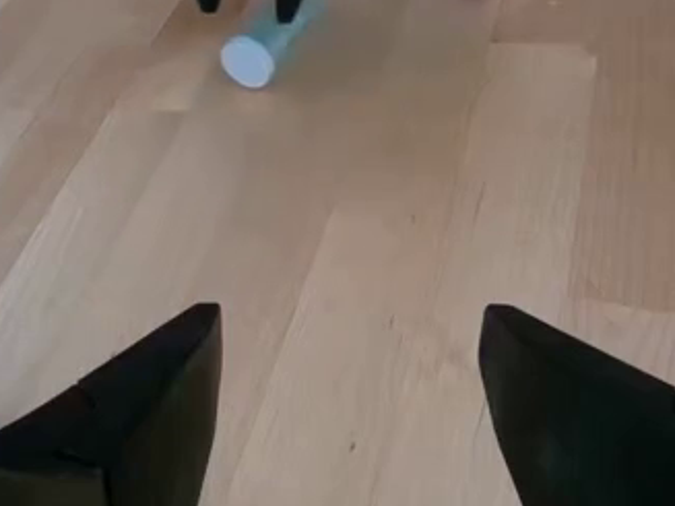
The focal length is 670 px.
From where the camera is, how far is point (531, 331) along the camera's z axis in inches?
3.74

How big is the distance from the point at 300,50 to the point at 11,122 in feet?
0.55

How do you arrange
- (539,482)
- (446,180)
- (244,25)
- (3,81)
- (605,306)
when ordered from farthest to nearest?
1. (3,81)
2. (244,25)
3. (446,180)
4. (605,306)
5. (539,482)

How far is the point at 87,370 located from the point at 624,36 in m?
0.28

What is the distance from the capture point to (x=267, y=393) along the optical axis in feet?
0.80

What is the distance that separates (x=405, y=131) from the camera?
305 mm

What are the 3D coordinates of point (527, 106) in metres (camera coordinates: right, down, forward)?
(0.083, -0.065, 0.300)

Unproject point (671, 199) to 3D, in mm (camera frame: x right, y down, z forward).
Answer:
(126, -21, 261)

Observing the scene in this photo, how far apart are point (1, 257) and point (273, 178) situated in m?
0.14

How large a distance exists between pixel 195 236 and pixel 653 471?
0.25 metres

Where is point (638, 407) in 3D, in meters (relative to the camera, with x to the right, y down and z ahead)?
(0.031, 0.016, 0.071)

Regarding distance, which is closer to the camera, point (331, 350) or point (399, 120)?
point (331, 350)

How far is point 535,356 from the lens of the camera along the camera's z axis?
0.284 ft

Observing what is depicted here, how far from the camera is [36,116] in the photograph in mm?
361

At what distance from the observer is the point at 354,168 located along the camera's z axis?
297 mm

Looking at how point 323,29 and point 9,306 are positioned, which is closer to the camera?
point 9,306

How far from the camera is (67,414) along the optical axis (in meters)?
0.07

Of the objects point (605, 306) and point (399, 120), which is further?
point (399, 120)

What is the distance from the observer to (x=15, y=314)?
0.934ft

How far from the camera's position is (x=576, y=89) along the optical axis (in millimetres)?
300

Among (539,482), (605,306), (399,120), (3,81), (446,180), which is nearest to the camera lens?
(539,482)

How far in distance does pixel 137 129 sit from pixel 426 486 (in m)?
0.23

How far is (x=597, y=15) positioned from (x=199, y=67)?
0.20m
